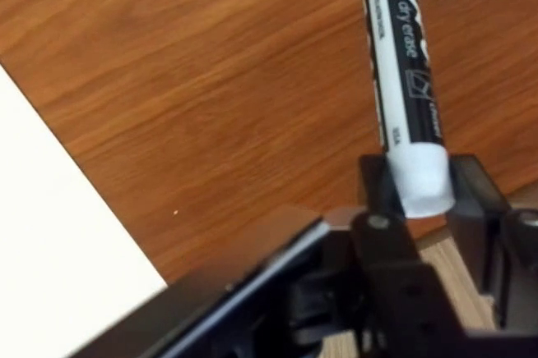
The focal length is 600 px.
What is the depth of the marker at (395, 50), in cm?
17.1
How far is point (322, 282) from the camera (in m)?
0.12
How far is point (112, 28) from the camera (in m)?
0.34
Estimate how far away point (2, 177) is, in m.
1.00
